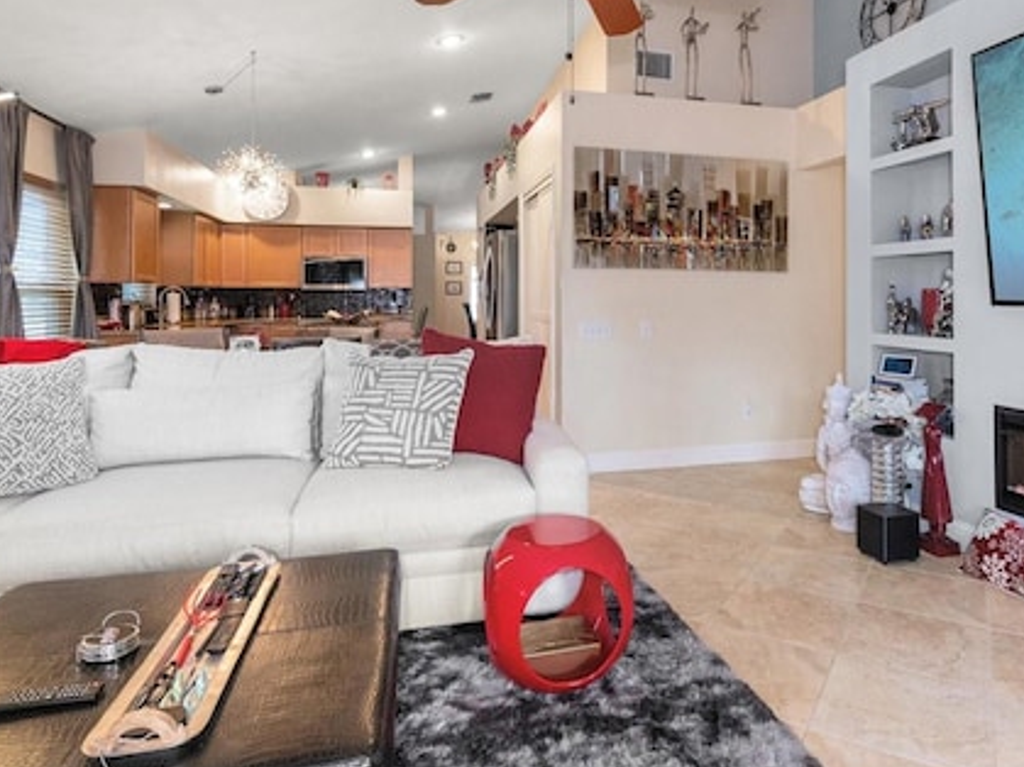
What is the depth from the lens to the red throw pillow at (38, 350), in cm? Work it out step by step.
Edge pixels: (3, 349), (85, 348)
True size across the line of sight ≈ 32.8 cm
Size in the image = √((85 - 3)² + (349 - 348)²) = 82 px
Focal length ≈ 700 px
Distance = focal length · true size / size in the image = 700 · 32.8 / 82 = 280.0 cm
